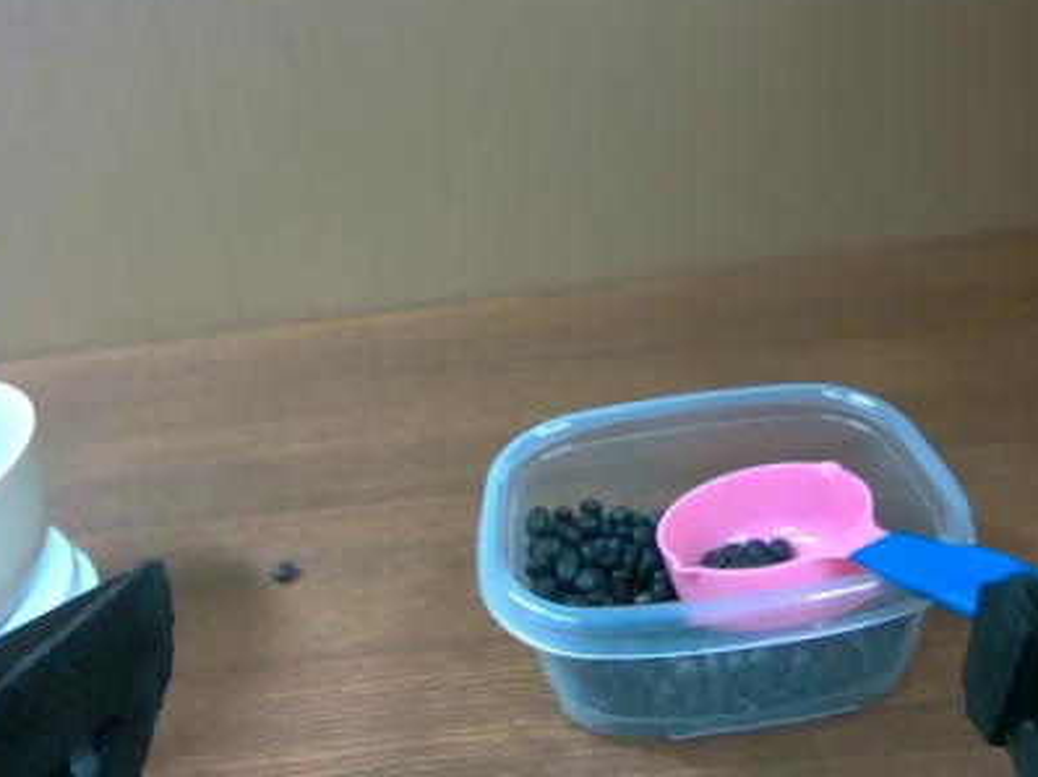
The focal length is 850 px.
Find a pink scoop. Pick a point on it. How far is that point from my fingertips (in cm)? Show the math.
Where the fingertips would meet: pixel (581, 616), depth ~ 9.5 cm
Pink scoop: pixel (804, 504), depth ~ 31.7 cm
Ahead = object depth - fingertip depth = 31.7 - 9.5 = 22.2 cm
Right of the fingertips ~ 8.3 cm
Down from the fingertips ~ 4.0 cm
Distance = sqrt(ahead**2 + right**2 + down**2) = sqrt(22.2**2 + 8.3**2 + 4.0**2) = 24.0 cm
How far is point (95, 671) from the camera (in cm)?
7.9
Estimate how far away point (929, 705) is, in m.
0.285
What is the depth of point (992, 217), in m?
0.635
